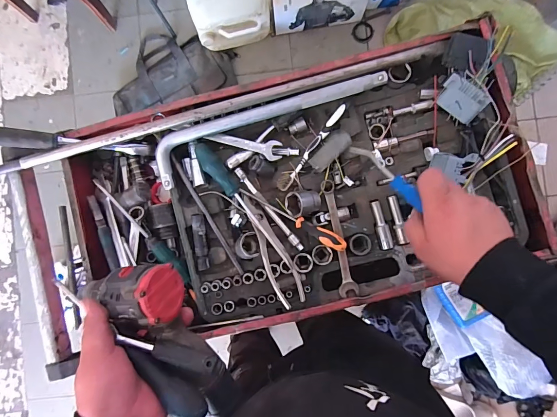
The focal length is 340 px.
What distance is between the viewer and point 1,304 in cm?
135.3

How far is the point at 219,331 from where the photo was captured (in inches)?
20.60

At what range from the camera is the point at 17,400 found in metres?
1.347

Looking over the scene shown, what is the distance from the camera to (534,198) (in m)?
0.502

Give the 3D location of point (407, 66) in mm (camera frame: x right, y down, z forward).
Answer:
(203, -224, 528)

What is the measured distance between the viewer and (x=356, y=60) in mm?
510

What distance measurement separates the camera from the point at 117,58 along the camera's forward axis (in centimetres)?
134.3

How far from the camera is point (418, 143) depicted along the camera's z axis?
53.8cm

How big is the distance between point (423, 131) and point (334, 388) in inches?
16.00

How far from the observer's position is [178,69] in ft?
4.340

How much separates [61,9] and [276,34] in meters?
0.897

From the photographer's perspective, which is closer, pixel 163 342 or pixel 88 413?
pixel 88 413

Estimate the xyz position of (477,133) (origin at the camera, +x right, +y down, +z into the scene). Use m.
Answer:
(0.321, -0.121, 0.544)

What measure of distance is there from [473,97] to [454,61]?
0.064 meters

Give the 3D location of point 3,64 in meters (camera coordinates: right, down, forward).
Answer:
(-1.134, -0.594, 1.368)

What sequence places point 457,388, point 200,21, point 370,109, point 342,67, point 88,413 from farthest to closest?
point 457,388, point 200,21, point 370,109, point 342,67, point 88,413

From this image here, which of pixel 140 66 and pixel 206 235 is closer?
pixel 206 235

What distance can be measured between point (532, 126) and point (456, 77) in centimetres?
108.7

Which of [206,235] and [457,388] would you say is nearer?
[206,235]

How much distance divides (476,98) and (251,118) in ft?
1.098

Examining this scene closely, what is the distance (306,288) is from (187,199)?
24.7cm

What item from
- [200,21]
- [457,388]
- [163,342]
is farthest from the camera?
[457,388]

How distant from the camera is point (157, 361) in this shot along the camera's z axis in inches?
13.78
